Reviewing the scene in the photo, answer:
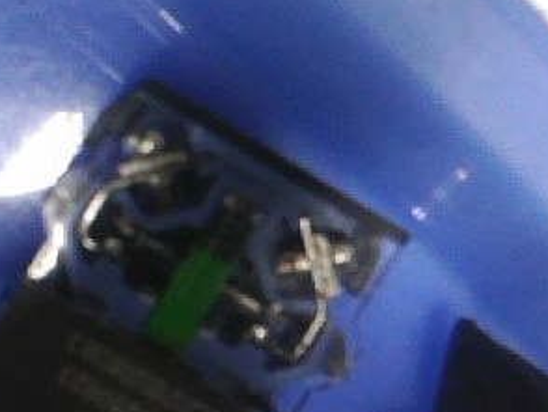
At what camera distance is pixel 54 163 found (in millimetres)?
120

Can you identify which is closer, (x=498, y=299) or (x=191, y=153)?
(x=191, y=153)

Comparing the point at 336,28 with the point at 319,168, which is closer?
the point at 336,28

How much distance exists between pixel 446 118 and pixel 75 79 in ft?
0.159

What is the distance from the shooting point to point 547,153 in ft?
0.327

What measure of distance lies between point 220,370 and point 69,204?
2.4 centimetres

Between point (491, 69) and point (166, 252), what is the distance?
3.8cm

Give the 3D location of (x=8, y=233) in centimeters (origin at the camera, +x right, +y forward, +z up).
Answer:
(-3.6, 12.1, -0.4)

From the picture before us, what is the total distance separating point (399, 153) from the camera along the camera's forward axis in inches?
4.44

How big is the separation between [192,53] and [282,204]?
3.0cm

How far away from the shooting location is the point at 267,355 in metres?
0.099

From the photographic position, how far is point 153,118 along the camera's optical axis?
0.319 ft

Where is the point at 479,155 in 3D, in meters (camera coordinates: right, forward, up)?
(0.022, 0.102, 0.005)

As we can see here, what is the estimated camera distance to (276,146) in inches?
4.82

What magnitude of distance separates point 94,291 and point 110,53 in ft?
0.122

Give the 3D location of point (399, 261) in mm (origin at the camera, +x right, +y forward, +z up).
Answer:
(17, 129, -8)

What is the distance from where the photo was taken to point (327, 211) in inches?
3.90

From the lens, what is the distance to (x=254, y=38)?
111 millimetres

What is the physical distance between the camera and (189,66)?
0.118m

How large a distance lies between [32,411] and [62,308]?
0.039 ft

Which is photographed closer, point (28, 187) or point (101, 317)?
point (101, 317)
